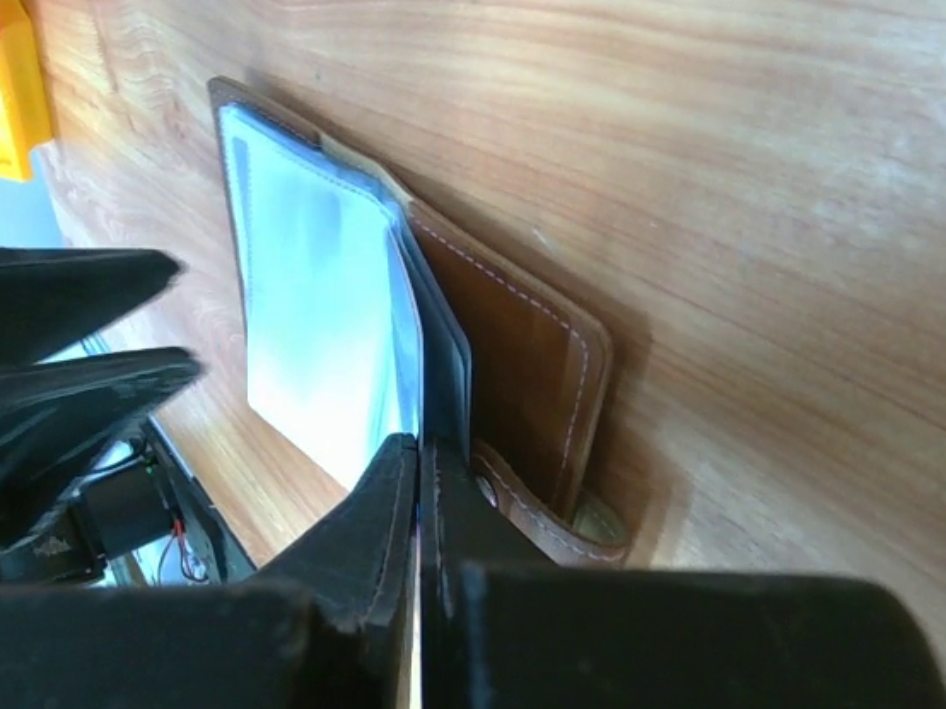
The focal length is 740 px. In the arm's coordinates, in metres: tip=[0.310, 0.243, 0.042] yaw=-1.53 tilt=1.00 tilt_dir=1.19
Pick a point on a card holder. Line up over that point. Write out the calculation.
Card holder: at (538, 339)
Spot straight below the gripper: (486, 409)
Offset right in the image ≈ 0.013 m
Offset up in the image ≈ 0.023 m
Image right, in the arm's axes = (cos(yaw), sin(yaw)) = (cos(-1.53), sin(-1.53)) = (0.041, -0.999)
Image up, in the arm's axes = (-sin(yaw), cos(yaw)) = (0.999, 0.041)
Move = offset right * image right + offset up * image up = 0.013 * (0.041, -0.999) + 0.023 * (0.999, 0.041) = (0.024, -0.012) m
Target = tip + move = (0.310, 0.243) + (0.024, -0.012) = (0.334, 0.231) m
Length of the move = sqrt(0.024^2 + (-0.012)^2) = 0.027 m
Lined up before the move (within 0.02 m)? 0.027 >= 0.02, so no
